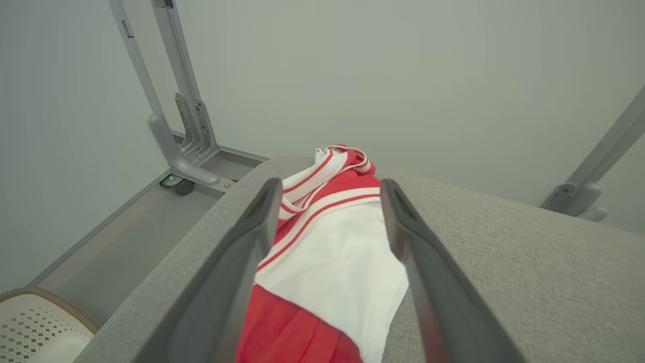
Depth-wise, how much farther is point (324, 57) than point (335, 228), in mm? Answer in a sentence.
Subtracting the depth of point (335, 228) from that of point (324, 57) gives 339 mm.
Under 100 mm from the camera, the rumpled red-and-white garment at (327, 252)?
no
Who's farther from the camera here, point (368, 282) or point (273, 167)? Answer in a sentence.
Between point (368, 282) and point (273, 167), the object deeper in the scene is point (273, 167).
